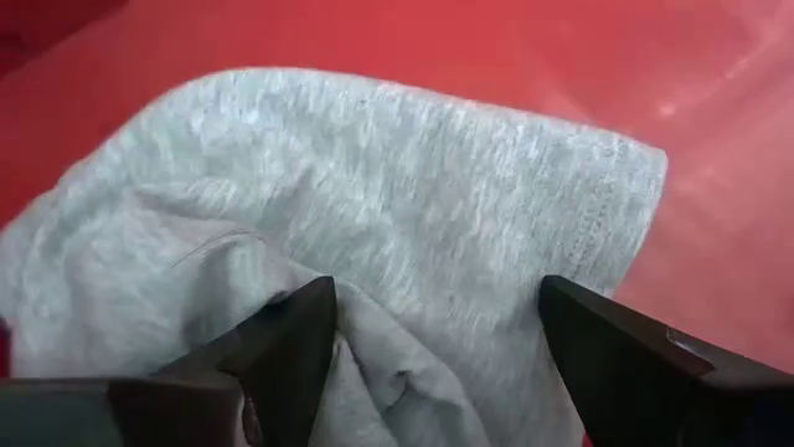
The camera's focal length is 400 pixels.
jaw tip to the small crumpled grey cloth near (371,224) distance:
29 mm
